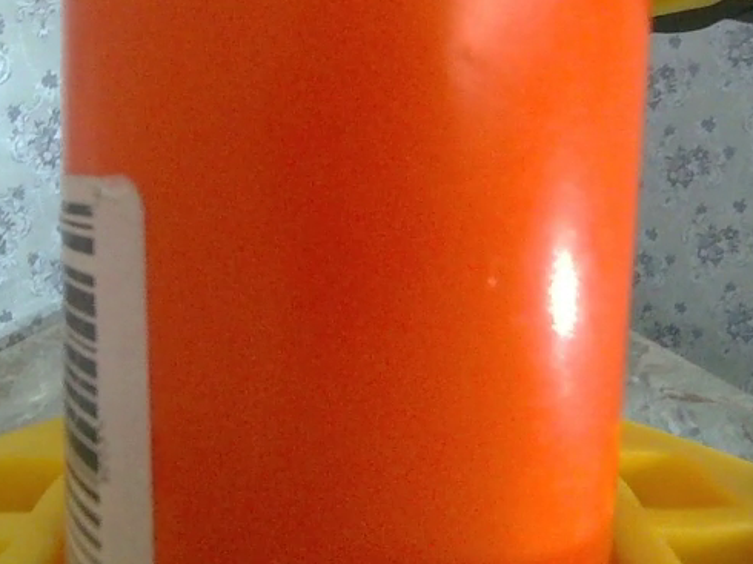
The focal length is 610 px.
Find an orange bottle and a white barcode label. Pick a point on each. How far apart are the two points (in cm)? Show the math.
Orange bottle: pixel (357, 49), depth ≈ 4.2 cm
White barcode label: pixel (108, 398), depth ≈ 4.9 cm
Offset across the image ≈ 3.3 cm
Depth offset = 4.9 - 4.2 = 0.7 cm
Total distance = √(offset across the image² + depth offset²) = √(3.3² + 0.7²) = 3.4 cm
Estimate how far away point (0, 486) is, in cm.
6.8
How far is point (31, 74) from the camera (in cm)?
42.5
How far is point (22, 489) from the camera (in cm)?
6.9
